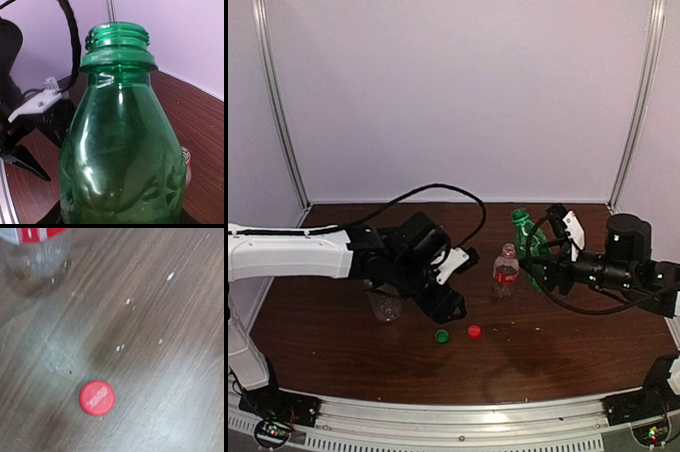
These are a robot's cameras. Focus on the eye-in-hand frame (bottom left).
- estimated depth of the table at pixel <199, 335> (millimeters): 230
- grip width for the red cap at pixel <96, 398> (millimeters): 30
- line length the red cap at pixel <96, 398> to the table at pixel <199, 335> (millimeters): 129
